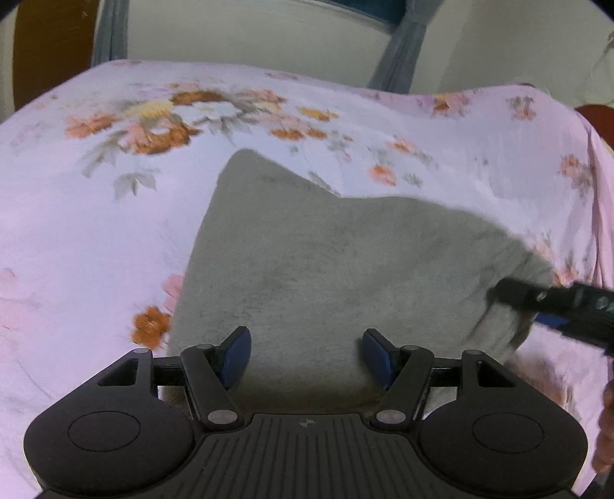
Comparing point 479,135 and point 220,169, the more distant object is point 479,135.
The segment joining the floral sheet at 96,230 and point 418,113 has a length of 101 cm.
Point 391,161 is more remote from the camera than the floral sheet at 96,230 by 28 cm.
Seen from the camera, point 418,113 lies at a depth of 86 cm.
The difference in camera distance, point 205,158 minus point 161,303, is 16 cm.
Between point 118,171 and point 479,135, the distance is 87 cm.
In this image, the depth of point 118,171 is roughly 29 cm.
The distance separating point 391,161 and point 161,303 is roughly 46 cm.
